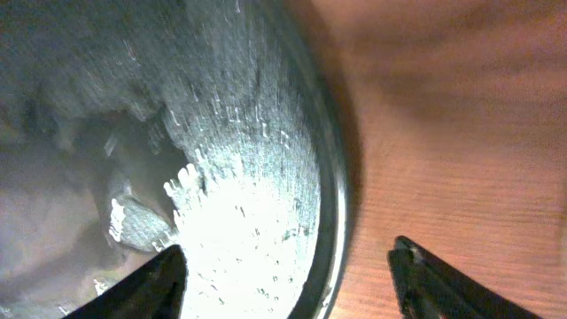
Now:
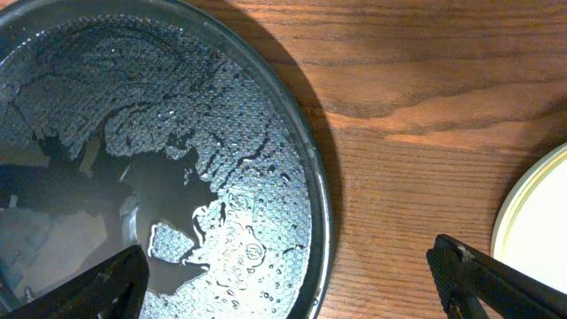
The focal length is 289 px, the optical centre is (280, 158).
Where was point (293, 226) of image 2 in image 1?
[296, 206]
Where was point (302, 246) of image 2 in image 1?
[307, 231]
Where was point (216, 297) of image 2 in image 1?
[198, 291]
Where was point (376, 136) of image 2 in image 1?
[410, 82]
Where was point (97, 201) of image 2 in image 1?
[45, 172]
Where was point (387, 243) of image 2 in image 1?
[418, 226]
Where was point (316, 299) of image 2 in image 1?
[325, 299]
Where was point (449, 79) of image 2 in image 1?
out of view
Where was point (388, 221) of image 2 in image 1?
[420, 198]
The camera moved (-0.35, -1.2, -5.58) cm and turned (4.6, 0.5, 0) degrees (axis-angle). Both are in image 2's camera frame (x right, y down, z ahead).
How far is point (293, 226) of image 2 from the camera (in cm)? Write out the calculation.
Same point in image 1: (296, 206)
Lens distortion: small
Without the rotation = (296, 206) rotated by (-4.6, -0.5, 0) degrees = (294, 230)
Disparity in y = 230 - 226 = 4 px, too small to triangulate
Estimated depth ≈ 22.1 cm
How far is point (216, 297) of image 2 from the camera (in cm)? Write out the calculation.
Same point in image 1: (198, 291)
Lens distortion: small
Without the rotation = (198, 291) rotated by (-4.6, -0.5, 0) degrees = (192, 321)
Disparity in x = 192 - 216 = -24 px
Pixels from centre = 192 - 280 = -88 px
Depth = (focal length · move right - pixels from centre · move ahead) / disparity = (289 · (-0.35) - (-88) · (-5.58)) / (-24) = (-101.15 - 491.04) / (-24) = -592.19 / (-24) = 24.7 cm
